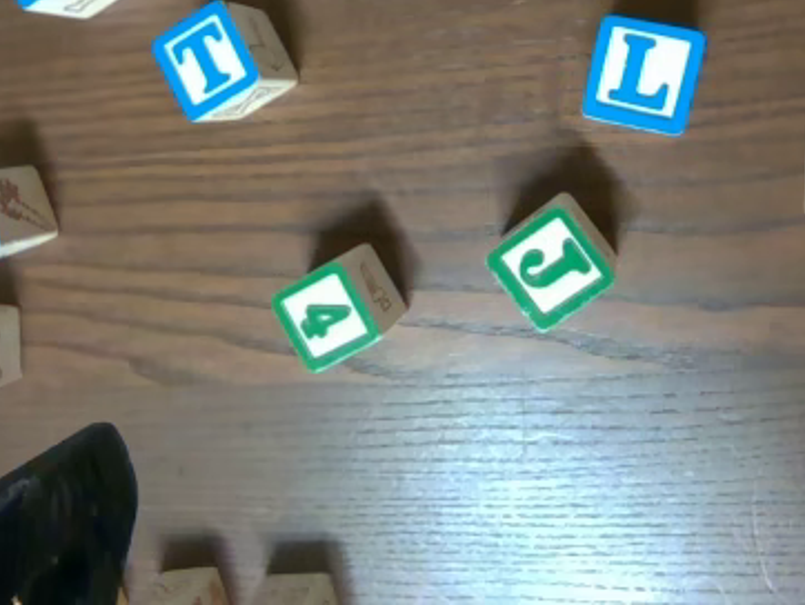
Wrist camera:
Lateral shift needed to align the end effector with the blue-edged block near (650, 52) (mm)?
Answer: right by 49
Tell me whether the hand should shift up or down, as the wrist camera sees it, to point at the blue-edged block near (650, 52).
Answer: up
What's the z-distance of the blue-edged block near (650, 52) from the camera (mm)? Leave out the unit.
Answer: 207
